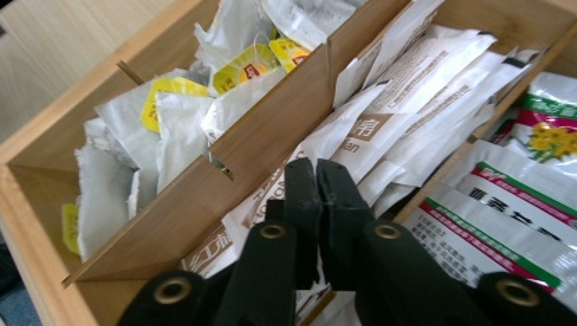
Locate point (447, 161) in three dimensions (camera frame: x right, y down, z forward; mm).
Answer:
(56, 0, 107)

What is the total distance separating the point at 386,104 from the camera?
0.482 feet

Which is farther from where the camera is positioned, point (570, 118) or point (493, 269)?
point (570, 118)

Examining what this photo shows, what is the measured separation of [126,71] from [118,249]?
8.7 centimetres

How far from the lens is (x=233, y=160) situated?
0.447 ft

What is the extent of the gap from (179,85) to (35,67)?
19.9 cm

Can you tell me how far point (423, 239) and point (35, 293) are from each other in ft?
0.504

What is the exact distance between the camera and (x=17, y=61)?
266 mm

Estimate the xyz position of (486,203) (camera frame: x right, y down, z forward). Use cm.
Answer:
(8.0, 1.6, 12.1)

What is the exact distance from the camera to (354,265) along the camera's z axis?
0.074 m

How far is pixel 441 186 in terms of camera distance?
5.37 inches

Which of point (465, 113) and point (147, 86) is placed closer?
point (465, 113)

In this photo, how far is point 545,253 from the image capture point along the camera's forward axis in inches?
3.86

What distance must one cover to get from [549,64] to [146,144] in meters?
0.192

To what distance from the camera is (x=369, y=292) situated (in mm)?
65

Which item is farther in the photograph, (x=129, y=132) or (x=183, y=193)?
(x=129, y=132)

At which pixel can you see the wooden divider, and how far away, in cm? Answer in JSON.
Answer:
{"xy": [222, 164], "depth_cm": 13.6}

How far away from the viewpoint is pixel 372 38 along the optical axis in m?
0.149
